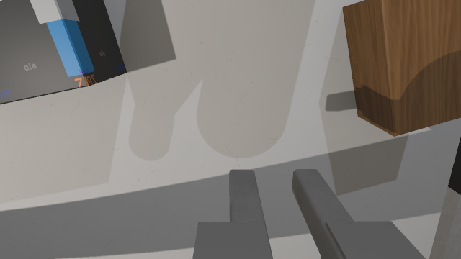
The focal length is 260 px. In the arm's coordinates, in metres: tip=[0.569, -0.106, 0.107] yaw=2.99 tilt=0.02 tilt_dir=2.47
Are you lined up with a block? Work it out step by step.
Block: at (405, 62)
Where the gripper would land: (249, 116)
Offset right in the picture ≈ 0.097 m
Offset up in the picture ≈ 0.053 m
Picture right, in the arm's axes = (cos(yaw), sin(yaw)) = (cos(2.99), sin(2.99)) = (-0.989, 0.151)
Picture up, in the arm's axes = (-sin(yaw), cos(yaw)) = (-0.151, -0.989)
Move = offset right × picture right + offset up × picture up = 0.097 × (-0.989, 0.151) + 0.053 × (-0.151, -0.989) = (-0.104, -0.038) m
Target = tip + move = (0.569, -0.106) + (-0.104, -0.038) = (0.465, -0.144) m
Length of the move = √((-0.104)² + (-0.038)²) = 0.111 m
Lined up (within 0.02 m)? 0.111 ≥ 0.02, so no
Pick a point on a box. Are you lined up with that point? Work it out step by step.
Box: at (55, 47)
Where the gripper would land: (249, 116)
Offset right in the picture ≈ -0.122 m
Offset up in the picture ≈ 0.063 m
Picture right, in the arm's axes = (cos(yaw), sin(yaw)) = (cos(2.99), sin(2.99)) = (-0.989, 0.151)
Picture up, in the arm's axes = (-sin(yaw), cos(yaw)) = (-0.151, -0.989)
Move = offset right × picture right + offset up × picture up = -0.122 × (-0.989, 0.151) + 0.063 × (-0.151, -0.989) = (0.111, -0.081) m
Target = tip + move = (0.569, -0.106) + (0.111, -0.081) = (0.680, -0.187) m
Length of the move = √(0.111² + (-0.081)²) = 0.137 m
Lined up (within 0.02 m)? 0.137 ≥ 0.02, so no
